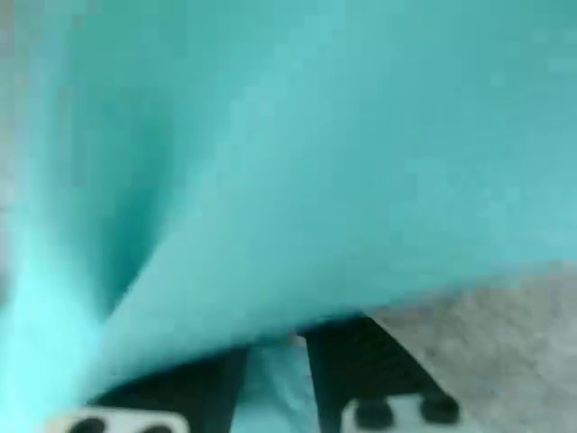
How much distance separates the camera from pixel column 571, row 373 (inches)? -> approx. 6.1 inches
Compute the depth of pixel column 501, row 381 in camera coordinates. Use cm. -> approx. 15.7 centimeters
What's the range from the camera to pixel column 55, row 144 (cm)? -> approx. 10.8 centimeters
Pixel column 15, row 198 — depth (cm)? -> approx. 11.8 centimeters
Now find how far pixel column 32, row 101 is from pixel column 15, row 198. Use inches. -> approx. 1.2 inches
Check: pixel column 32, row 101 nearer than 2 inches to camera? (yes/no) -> no
